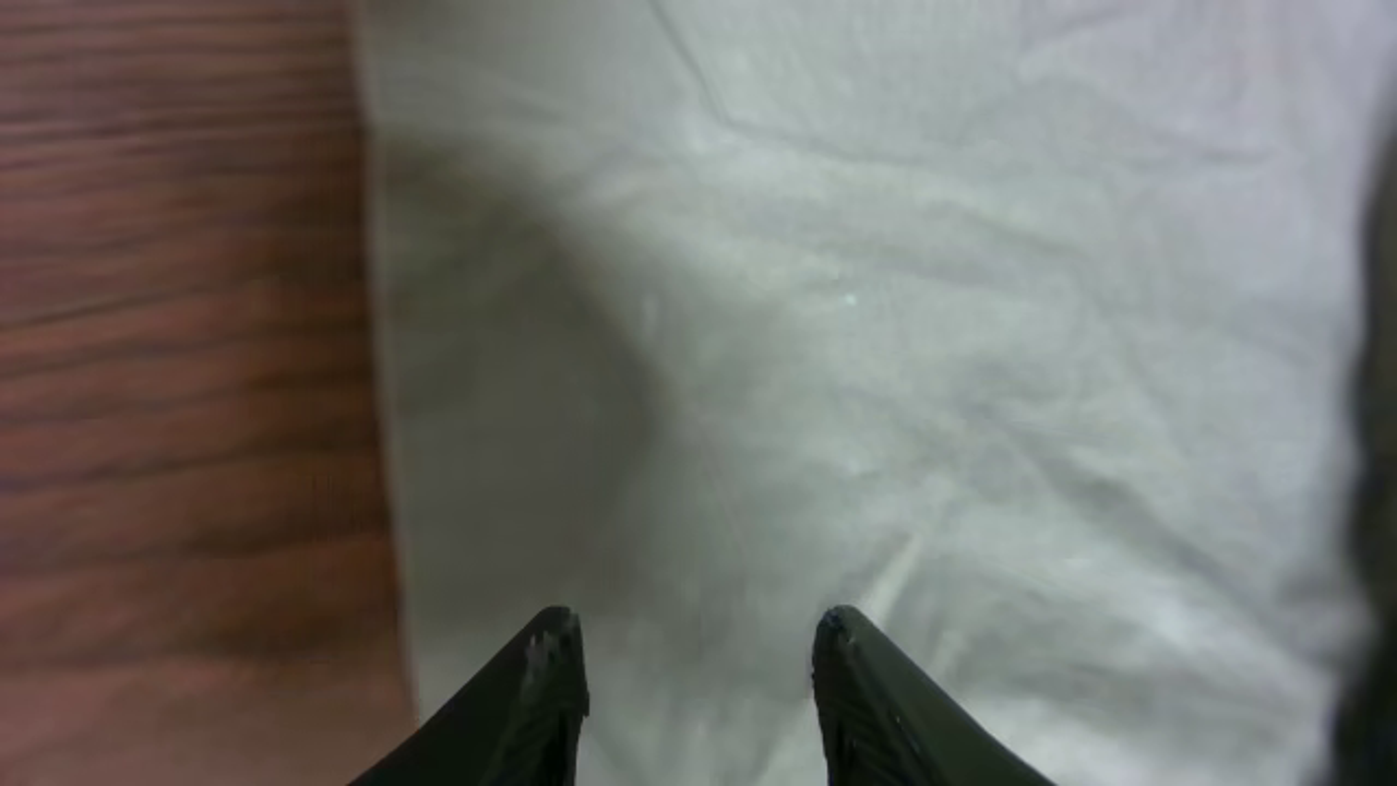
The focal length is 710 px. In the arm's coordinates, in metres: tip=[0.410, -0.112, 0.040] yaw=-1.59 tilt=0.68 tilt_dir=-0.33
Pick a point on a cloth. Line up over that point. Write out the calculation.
Cloth: pixel (869, 324)
Spot straight below the gripper: (643, 606)
Error right in the image ~ 0.050 m
Error up in the image ~ 0.060 m
Image right, in the arm's axes = (cos(yaw), sin(yaw)) = (cos(-1.59), sin(-1.59)) = (-0.019, -1.000)
Image up, in the arm's axes = (-sin(yaw), cos(yaw)) = (1.000, -0.019)
Move = error right * image right + error up * image up = 0.050 * (-0.019, -1.000) + 0.060 * (1.000, -0.019) = (0.059, -0.051) m
Goal = tip + move = (0.410, -0.112) + (0.059, -0.051) = (0.469, -0.163) m
Distance to move = sqrt(0.059**2 + (-0.051)**2) = 0.078 m
Already lined up (within 0.02 m)? 0.078 >= 0.02, so no
